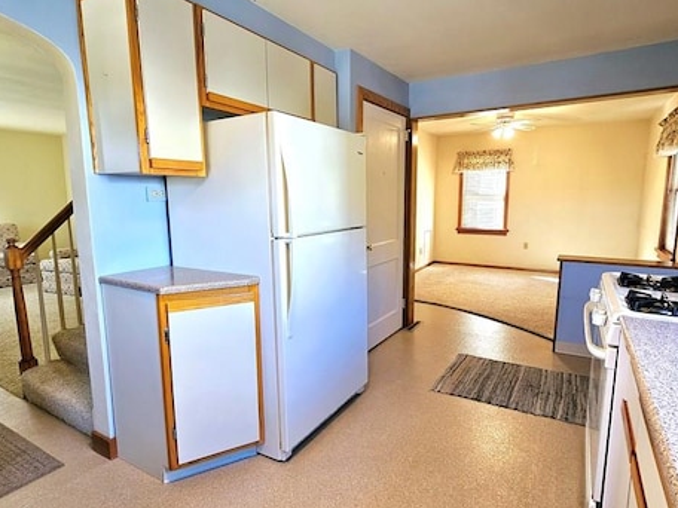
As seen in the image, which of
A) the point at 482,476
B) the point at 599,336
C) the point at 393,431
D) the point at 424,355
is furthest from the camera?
the point at 424,355

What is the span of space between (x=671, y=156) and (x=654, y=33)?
2060 millimetres

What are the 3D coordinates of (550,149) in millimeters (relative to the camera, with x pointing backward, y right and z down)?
(-6416, 3433, -1696)

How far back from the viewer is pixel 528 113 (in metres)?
5.44

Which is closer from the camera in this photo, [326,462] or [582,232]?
[326,462]

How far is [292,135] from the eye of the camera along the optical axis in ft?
6.34

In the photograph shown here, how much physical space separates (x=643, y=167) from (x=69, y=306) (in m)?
7.85

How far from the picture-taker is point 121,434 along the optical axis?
83.1 inches

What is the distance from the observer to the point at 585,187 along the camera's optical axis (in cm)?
624

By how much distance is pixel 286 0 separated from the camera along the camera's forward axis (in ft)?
7.46

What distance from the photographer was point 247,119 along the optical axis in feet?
6.31

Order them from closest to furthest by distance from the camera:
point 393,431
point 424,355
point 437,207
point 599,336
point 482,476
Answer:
point 599,336, point 482,476, point 393,431, point 424,355, point 437,207

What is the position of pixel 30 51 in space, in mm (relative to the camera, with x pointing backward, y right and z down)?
(-3109, -2321, -1533)

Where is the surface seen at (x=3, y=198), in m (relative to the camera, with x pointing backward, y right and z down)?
(-6.38, -5.15, -0.86)

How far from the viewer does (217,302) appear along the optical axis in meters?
1.93

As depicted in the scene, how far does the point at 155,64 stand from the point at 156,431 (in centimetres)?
168

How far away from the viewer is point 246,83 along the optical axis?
227 centimetres

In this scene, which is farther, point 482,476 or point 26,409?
point 26,409

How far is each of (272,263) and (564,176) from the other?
19.9 ft

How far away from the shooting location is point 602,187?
6095 millimetres

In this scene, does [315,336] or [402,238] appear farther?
[402,238]

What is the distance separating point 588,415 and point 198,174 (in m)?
2.40

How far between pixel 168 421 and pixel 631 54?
3828mm
